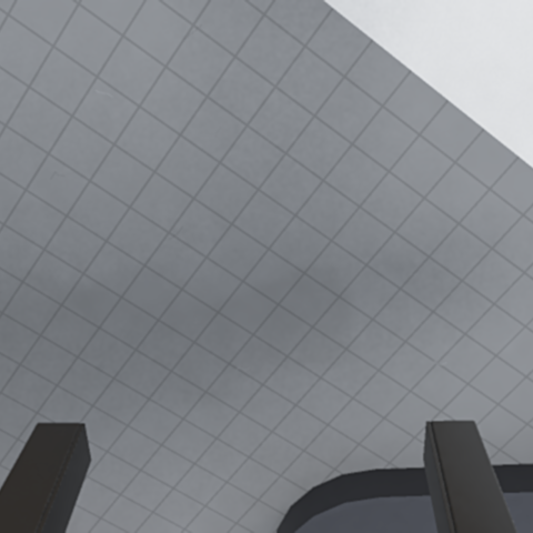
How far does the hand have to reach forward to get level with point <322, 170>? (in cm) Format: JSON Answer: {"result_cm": 8.9}
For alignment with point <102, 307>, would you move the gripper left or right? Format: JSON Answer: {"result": "left"}
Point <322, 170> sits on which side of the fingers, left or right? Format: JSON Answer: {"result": "right"}
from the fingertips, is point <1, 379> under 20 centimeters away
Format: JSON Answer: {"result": true}
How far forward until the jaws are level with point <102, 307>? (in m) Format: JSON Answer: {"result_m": 0.086}
